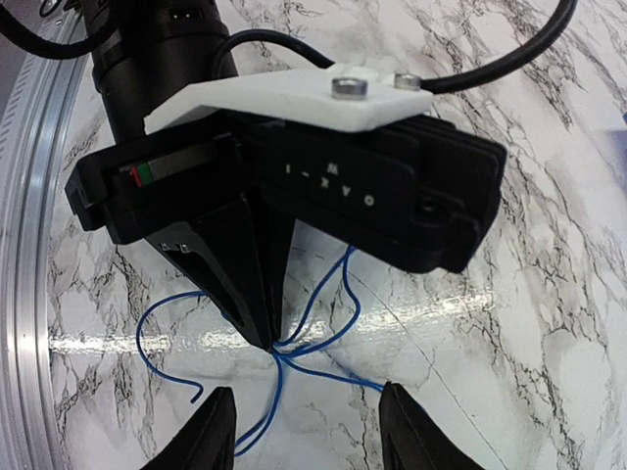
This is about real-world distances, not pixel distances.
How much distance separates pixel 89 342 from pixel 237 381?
0.10 metres

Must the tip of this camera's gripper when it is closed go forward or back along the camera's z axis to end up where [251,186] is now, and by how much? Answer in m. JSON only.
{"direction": "forward", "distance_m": 0.020}

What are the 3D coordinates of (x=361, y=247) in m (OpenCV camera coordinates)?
(0.011, 0.003, 0.066)

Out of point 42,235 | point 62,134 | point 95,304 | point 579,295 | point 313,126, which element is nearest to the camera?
point 313,126

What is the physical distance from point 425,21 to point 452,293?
20.6 cm

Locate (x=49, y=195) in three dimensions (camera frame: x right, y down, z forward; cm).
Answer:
(-20.1, -2.9, 21.2)

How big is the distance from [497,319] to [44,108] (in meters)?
0.40

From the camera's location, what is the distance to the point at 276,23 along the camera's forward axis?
0.23 metres

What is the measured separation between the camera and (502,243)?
167 mm

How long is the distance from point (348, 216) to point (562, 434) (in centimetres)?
19.7

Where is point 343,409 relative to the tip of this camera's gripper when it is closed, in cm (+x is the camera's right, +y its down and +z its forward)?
(1.8, 3.7, 6.0)

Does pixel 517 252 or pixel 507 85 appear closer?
pixel 517 252

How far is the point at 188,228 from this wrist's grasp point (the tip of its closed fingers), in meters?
0.07

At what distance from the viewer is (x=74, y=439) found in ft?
0.52

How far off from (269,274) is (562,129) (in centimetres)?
22.0

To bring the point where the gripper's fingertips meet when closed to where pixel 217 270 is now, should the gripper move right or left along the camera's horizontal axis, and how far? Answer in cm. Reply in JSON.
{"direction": "left", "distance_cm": 3.3}

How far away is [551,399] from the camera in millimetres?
139

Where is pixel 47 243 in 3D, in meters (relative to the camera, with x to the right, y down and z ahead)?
(-0.191, 0.008, 0.200)

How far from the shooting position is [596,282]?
15.3cm

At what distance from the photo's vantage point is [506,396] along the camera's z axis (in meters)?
0.14

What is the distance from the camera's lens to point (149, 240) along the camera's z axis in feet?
0.46

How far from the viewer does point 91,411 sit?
162 mm

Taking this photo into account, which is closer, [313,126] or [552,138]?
[313,126]

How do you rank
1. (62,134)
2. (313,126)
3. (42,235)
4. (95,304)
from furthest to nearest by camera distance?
(62,134)
(42,235)
(95,304)
(313,126)

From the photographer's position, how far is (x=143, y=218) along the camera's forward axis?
88mm

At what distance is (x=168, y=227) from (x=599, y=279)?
9.31 inches

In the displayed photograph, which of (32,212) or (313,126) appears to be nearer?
(313,126)
